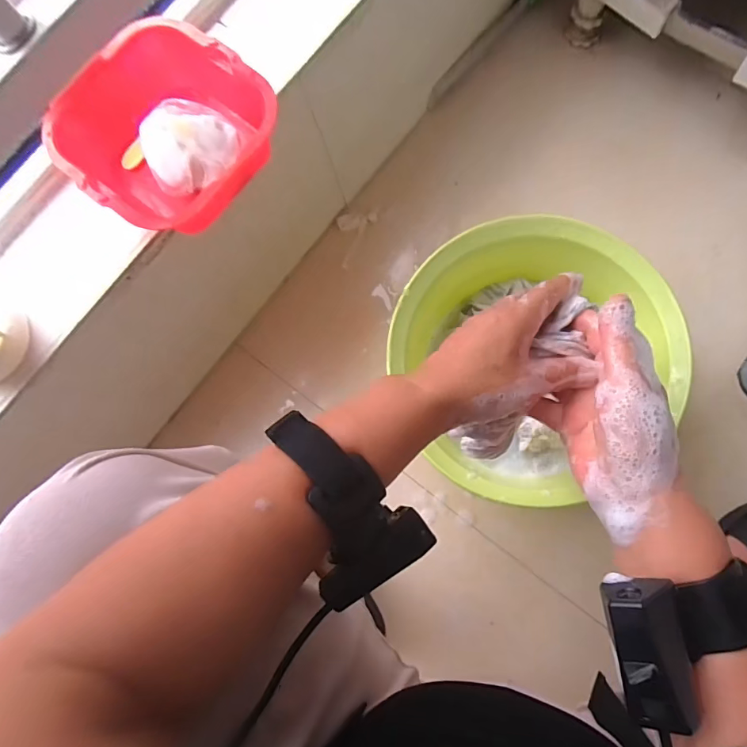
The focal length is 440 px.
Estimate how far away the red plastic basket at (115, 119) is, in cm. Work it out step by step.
Endpoints: (233, 50), (98, 204)
Real size ≈ 20.1 cm
Apparent size = √((233 - 98)² + (204 - 50)²) = 205 px
Depth = focal length · real size / apparent size = 440 · 20.1 / 205 = 43.1 cm
